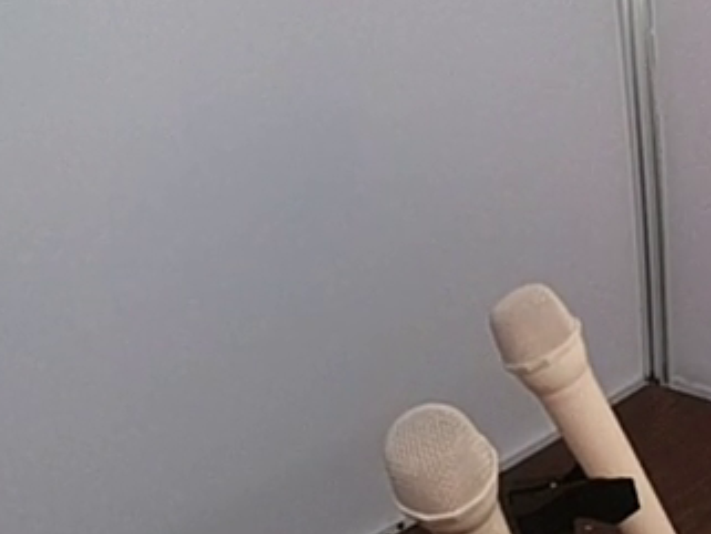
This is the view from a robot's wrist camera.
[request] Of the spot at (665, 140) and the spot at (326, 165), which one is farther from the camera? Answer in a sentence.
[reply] That's the spot at (665, 140).
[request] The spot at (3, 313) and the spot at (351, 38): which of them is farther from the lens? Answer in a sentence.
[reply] It's the spot at (351, 38).
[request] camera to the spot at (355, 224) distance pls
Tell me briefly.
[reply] 30.4 inches or so.
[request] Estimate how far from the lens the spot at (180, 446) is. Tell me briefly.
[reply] 27.2 inches, roughly.
